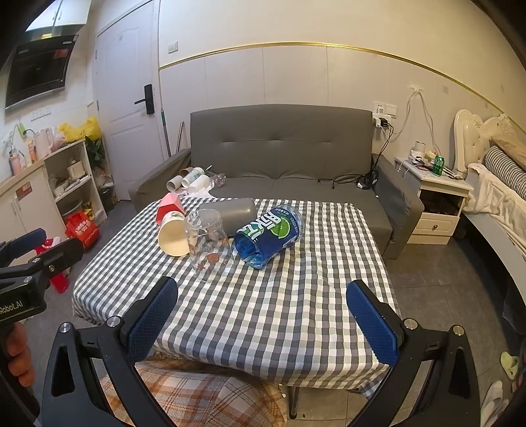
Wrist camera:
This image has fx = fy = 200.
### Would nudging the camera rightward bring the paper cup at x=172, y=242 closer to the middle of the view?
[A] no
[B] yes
A

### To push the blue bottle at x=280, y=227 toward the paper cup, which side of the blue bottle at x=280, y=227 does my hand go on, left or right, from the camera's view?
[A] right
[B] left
A

